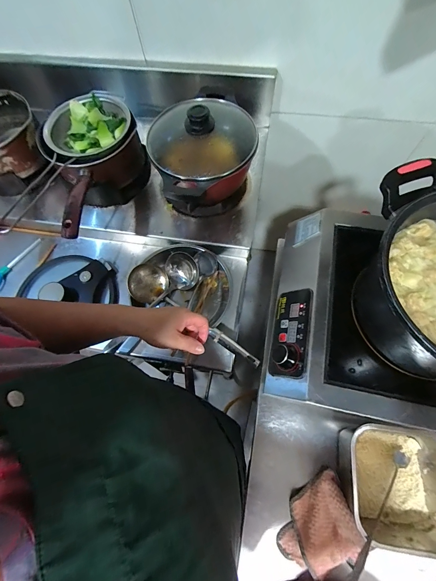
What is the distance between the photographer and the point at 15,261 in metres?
0.71

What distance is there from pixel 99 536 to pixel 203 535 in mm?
83

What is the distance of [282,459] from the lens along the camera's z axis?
1.631 feet

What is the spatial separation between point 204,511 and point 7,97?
1.00 meters

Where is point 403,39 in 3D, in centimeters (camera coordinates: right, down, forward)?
(41.1, -55.5, 58.9)

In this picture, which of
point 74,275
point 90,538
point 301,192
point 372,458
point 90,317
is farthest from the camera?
point 301,192

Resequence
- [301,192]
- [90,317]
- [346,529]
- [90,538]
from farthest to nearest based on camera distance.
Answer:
[301,192] → [346,529] → [90,317] → [90,538]

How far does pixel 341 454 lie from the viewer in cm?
48.8

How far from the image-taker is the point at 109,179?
0.63 metres

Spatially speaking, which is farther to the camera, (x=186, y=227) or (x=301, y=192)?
(x=301, y=192)

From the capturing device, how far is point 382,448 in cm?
47.7

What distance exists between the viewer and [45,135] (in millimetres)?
605

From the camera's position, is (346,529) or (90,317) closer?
(90,317)

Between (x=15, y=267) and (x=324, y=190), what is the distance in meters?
1.06

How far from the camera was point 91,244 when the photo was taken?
0.73 metres

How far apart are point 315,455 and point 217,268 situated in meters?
0.44

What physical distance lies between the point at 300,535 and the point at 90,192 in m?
0.80

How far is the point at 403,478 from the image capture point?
1.482ft

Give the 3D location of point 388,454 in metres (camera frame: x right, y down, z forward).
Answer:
(0.303, 0.291, 0.472)

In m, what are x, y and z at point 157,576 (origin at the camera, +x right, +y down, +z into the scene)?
(-0.041, 0.193, 0.180)

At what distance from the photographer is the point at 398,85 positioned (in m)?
0.67

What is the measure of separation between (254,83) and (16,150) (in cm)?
64.0

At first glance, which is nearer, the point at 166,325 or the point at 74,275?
the point at 166,325
